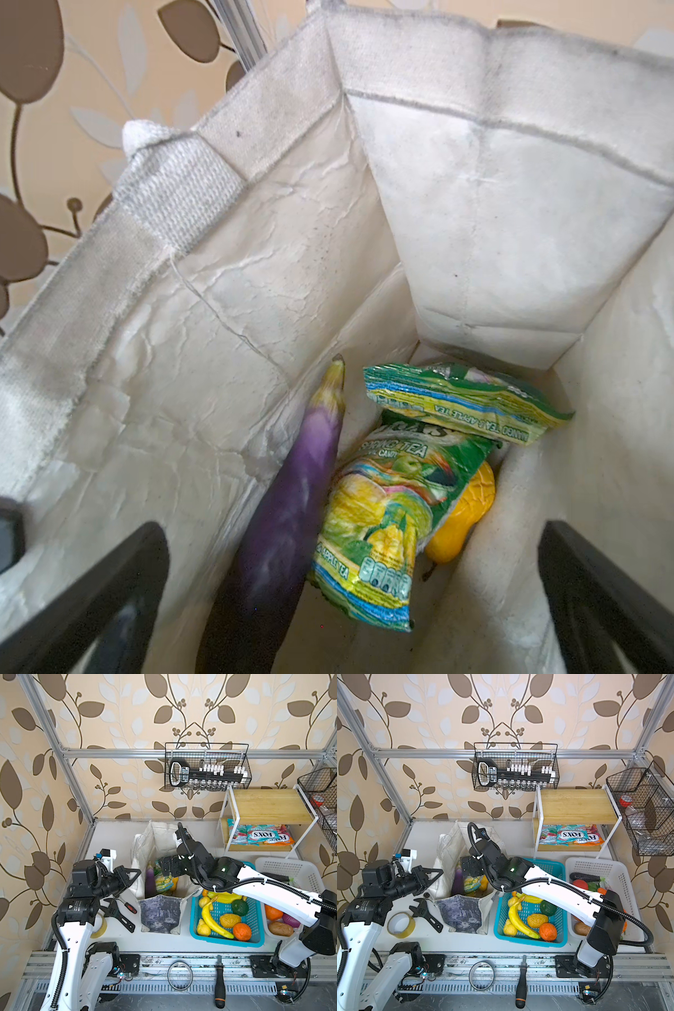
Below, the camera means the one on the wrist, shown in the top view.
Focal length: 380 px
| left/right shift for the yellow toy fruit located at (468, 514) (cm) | 8.7 right |
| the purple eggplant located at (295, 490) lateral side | left |
